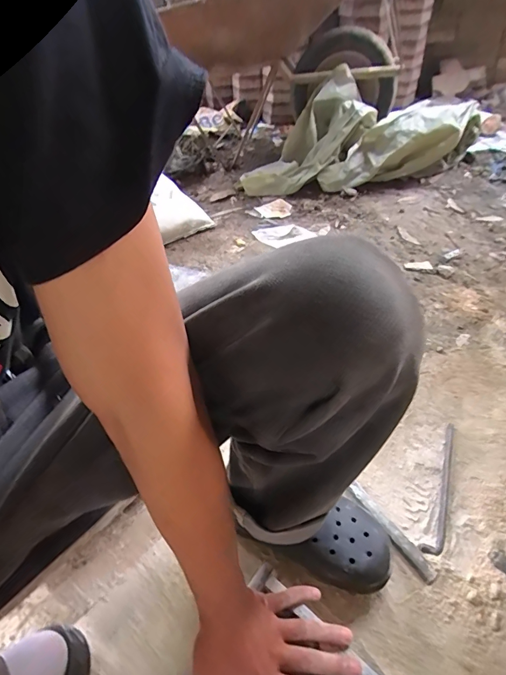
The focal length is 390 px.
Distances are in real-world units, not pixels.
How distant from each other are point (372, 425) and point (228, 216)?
1150mm

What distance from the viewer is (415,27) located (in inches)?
63.50

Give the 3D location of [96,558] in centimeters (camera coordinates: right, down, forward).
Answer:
(-21.3, 30.0, 52.8)

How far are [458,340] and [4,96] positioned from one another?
0.899m

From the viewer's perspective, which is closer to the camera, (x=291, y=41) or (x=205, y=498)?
(x=205, y=498)

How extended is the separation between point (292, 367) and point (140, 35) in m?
0.174

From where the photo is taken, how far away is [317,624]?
0.412m

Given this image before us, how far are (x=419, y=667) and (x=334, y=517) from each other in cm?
19.3

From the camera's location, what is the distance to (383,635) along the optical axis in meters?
0.515

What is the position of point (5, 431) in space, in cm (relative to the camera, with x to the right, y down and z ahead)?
(-22.0, 8.3, 34.6)

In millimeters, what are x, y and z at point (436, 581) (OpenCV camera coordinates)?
(258, 343, 547)

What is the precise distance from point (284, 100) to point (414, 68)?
1.893 ft

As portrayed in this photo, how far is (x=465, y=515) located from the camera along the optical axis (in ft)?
1.994

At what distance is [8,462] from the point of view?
332 millimetres

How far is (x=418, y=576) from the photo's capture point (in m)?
0.553

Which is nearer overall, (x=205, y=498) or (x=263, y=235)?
(x=205, y=498)

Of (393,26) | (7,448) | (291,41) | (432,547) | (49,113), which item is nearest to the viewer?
(49,113)

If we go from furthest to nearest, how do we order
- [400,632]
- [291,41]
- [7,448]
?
[291,41], [400,632], [7,448]

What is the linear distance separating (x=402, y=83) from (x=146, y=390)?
1927 millimetres

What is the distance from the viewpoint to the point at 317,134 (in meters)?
1.396

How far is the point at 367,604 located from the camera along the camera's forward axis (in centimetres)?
53.7

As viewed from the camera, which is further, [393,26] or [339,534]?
[393,26]

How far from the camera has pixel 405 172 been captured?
132.0 cm
